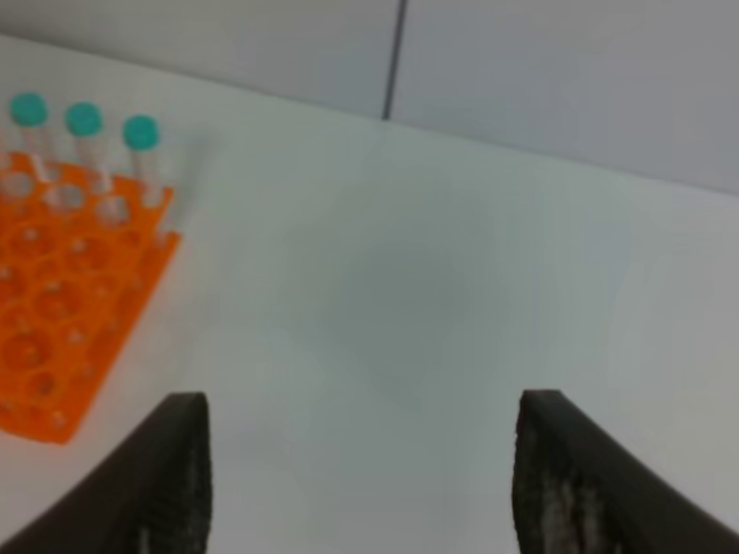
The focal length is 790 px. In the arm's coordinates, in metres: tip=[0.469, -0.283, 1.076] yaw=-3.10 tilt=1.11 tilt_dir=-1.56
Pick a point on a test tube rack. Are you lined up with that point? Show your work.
Test tube rack: pixel (37, 288)
Spot straight below the gripper: below the image
Gap right in the image ≈ -0.149 m
Gap up in the image ≈ 0.222 m
Image right, in the arm's axes = (cos(yaw), sin(yaw)) = (cos(-3.10), sin(-3.10)) = (-0.999, -0.042)
Image up, in the arm's axes = (-sin(yaw), cos(yaw)) = (0.042, -0.999)
Move = gap right * image right + gap up * image up = -0.149 * (-0.999, -0.042) + 0.222 * (0.042, -0.999) = (0.158, -0.216) m
Goal = tip + move = (0.469, -0.283) + (0.158, -0.216) = (0.627, -0.499) m
Length of the move = sqrt(0.158^2 + (-0.216)^2) = 0.268 m
Lined up (within 0.02 m)? 0.268 >= 0.02, so no
